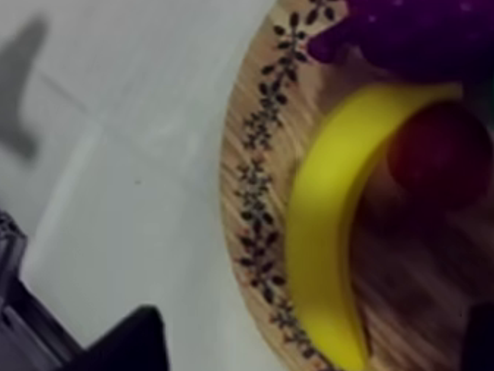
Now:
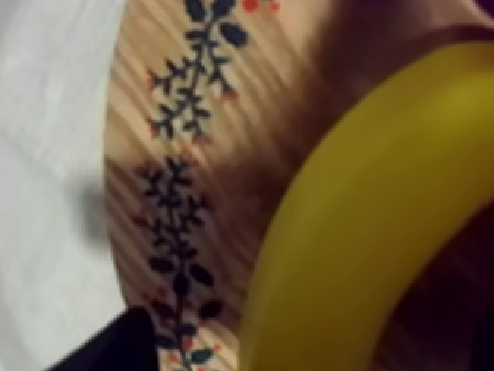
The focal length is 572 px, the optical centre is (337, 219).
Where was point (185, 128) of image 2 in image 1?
[260, 143]
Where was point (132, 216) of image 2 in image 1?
[233, 191]
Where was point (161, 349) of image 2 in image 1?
[245, 268]
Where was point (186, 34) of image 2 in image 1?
[260, 100]
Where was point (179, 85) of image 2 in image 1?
[257, 124]
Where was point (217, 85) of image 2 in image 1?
[275, 122]
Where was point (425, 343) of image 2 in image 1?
[384, 244]
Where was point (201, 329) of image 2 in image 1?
[267, 250]
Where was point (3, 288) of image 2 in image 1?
[147, 262]
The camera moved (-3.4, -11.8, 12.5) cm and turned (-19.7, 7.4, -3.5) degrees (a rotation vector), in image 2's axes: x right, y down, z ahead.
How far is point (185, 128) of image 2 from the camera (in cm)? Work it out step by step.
Match in image 1: (260, 143)
Lens distortion: too large to triangulate
Depth by eye ≈ 13.5 cm
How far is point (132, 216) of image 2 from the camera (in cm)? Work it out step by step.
Match in image 1: (233, 191)
Lens distortion: too large to triangulate
Depth by eye ≈ 14.6 cm
